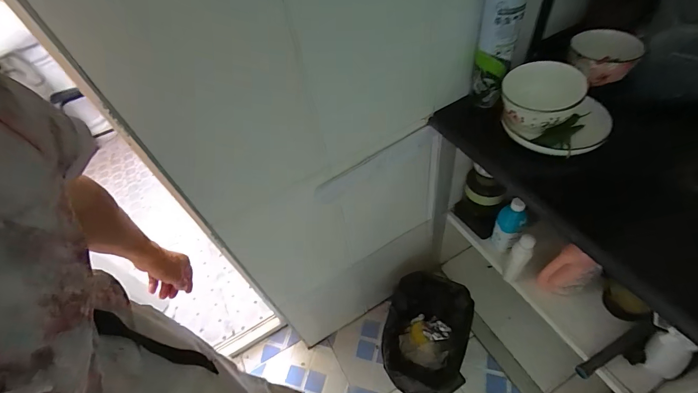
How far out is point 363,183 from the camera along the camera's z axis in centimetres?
74.7

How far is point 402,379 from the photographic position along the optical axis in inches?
36.19

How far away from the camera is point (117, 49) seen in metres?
0.48

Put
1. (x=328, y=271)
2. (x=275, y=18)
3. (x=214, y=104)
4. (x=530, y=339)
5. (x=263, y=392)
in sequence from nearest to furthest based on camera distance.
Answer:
(x=275, y=18)
(x=214, y=104)
(x=263, y=392)
(x=328, y=271)
(x=530, y=339)

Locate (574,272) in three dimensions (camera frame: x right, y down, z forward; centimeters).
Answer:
(51.6, 17.4, 76.6)

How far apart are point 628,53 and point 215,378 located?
0.94 meters

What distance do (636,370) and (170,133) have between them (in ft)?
3.53

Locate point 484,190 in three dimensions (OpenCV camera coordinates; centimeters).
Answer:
(36.2, -1.5, 89.3)

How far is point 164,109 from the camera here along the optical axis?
589 millimetres

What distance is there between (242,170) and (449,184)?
51.9 cm

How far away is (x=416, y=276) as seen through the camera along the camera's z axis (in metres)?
1.11

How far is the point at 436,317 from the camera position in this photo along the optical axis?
1111mm

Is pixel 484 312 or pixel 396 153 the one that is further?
pixel 484 312

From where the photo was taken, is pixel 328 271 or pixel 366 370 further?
pixel 366 370

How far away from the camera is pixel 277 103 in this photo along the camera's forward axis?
22.25 inches

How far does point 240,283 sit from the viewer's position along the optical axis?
1.42 meters

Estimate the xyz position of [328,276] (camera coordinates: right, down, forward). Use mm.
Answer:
(-57, 220, 921)

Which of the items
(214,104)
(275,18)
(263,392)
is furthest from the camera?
(263,392)

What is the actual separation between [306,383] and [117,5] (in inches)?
45.01

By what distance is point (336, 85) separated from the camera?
0.52 m

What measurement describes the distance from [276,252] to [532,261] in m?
0.64

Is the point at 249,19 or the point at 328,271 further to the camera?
the point at 328,271

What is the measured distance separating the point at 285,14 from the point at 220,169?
428 millimetres
